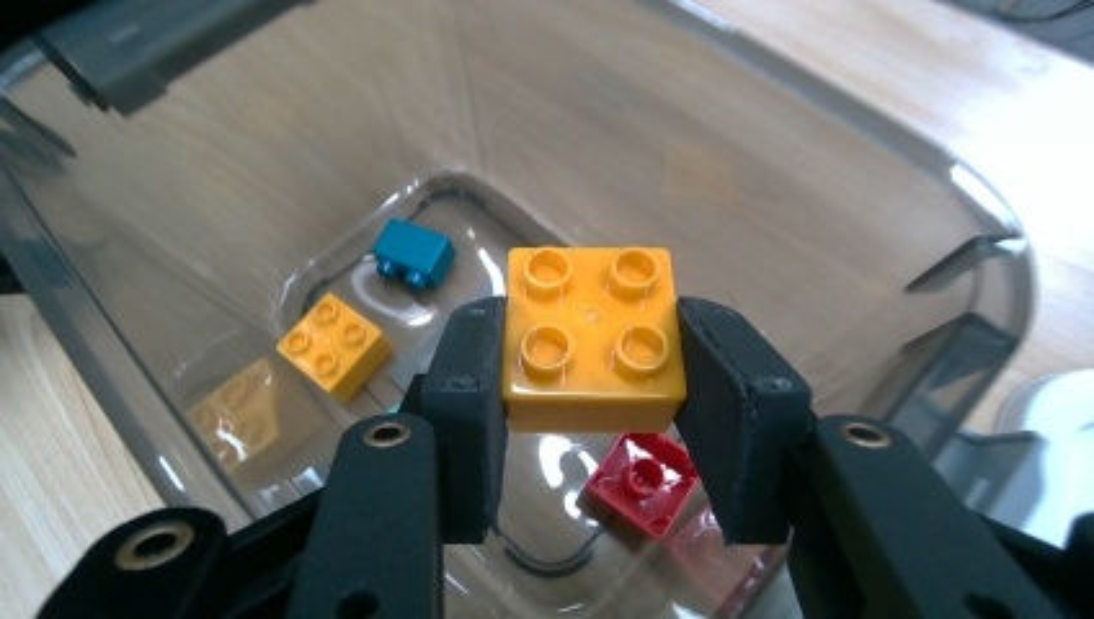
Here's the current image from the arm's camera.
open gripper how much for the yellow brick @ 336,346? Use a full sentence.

The span of the yellow brick @ 336,346 from edge to edge is 3.6 cm.

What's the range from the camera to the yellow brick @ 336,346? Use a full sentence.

The yellow brick @ 336,346 appears at a camera distance of 22.5 cm.

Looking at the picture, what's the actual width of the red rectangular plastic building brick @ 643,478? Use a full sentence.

The true width of the red rectangular plastic building brick @ 643,478 is 3.1 cm.

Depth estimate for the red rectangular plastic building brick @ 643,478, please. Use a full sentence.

From where the picture was taken, the red rectangular plastic building brick @ 643,478 is about 20.2 cm away.

